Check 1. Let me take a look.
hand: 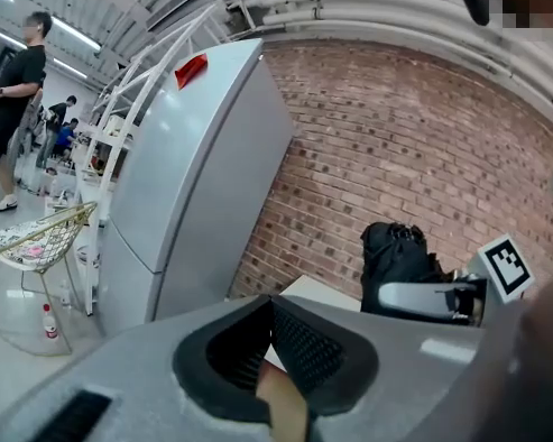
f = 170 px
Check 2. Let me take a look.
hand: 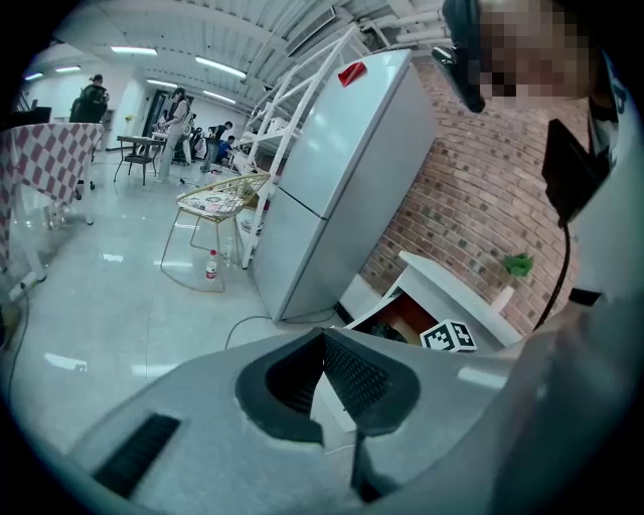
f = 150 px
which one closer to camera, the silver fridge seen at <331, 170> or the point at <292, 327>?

the silver fridge seen at <331, 170>

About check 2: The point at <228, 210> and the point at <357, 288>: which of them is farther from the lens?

the point at <357, 288>

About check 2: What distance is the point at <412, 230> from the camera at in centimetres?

85.5 centimetres

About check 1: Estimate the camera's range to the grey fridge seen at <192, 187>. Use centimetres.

45.8 centimetres

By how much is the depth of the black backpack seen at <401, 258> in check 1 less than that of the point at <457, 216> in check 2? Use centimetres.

50.2 centimetres

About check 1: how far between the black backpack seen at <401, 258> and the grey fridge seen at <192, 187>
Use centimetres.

50.3 centimetres

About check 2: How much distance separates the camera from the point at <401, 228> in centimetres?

90.7 centimetres

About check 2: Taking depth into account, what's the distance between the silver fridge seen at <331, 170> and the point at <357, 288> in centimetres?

81.8 centimetres

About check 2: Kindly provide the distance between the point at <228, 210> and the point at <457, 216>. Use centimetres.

121.3 centimetres

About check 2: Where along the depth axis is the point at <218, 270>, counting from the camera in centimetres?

96.7 centimetres

